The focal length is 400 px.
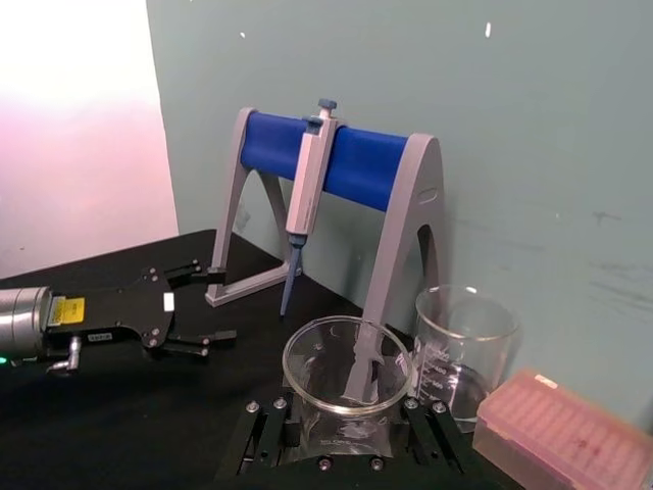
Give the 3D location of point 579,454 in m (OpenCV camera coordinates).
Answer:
(0.201, 0.165, 0.314)

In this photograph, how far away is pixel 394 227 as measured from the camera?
1.153 ft

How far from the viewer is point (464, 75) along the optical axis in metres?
0.387

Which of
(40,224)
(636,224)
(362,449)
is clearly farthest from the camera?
(40,224)

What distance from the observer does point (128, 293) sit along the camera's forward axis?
35.4 cm

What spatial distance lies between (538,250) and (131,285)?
37.7cm

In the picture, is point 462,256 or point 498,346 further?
point 462,256

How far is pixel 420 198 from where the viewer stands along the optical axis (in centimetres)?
35.0

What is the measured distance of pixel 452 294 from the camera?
0.423 metres

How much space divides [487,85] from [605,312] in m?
0.230

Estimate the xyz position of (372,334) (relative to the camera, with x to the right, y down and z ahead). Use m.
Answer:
(0.020, 0.036, 0.162)

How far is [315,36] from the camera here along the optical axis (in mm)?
524

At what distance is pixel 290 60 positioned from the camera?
57.5 cm

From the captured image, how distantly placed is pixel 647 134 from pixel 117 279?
2.254ft

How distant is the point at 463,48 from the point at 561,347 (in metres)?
0.301

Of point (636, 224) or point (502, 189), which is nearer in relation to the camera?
point (636, 224)

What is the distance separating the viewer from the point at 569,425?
338 millimetres

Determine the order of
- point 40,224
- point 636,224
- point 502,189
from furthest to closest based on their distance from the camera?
point 40,224, point 502,189, point 636,224

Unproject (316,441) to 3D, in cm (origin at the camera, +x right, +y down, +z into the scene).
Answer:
(-0.2, 6.9, 14.0)

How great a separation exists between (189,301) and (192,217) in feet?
1.528

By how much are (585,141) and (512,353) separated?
223mm

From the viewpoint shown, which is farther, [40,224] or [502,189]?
[40,224]

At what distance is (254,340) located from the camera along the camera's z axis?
51.4cm
